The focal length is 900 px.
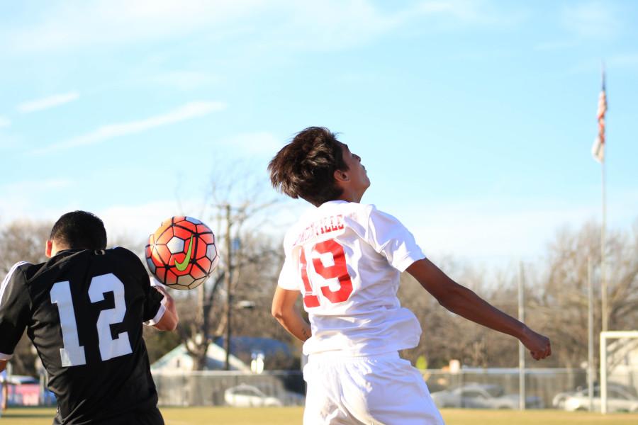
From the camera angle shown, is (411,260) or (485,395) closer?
(411,260)

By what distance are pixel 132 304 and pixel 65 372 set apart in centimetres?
44

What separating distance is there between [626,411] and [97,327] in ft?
97.3

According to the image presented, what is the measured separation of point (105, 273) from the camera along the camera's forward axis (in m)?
4.29

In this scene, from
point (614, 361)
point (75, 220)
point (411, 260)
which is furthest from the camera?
point (614, 361)

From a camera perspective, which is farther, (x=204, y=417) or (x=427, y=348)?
(x=427, y=348)

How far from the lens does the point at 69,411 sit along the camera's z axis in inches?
167

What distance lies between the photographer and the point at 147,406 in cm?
431

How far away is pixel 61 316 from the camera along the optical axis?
4223mm

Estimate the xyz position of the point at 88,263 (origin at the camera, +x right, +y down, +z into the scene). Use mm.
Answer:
(-1089, 243, 4281)

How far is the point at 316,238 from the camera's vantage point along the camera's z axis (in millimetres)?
3986

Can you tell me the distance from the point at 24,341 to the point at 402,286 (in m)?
27.0

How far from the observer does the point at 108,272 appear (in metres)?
4.29

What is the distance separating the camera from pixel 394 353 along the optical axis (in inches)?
149

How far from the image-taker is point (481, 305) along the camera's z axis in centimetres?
370

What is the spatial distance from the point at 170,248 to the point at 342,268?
1596 millimetres

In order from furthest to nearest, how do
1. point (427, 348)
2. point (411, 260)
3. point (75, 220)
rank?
1. point (427, 348)
2. point (75, 220)
3. point (411, 260)

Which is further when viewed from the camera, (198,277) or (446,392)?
(446,392)

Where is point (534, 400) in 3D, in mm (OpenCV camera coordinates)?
(8877, 7740, 37188)

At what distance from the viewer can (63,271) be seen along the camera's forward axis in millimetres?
4258

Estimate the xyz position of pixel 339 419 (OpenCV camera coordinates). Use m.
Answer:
(0.09, 0.86, 3.76)

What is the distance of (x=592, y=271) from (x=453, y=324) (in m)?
12.3

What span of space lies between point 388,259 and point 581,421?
21.9m
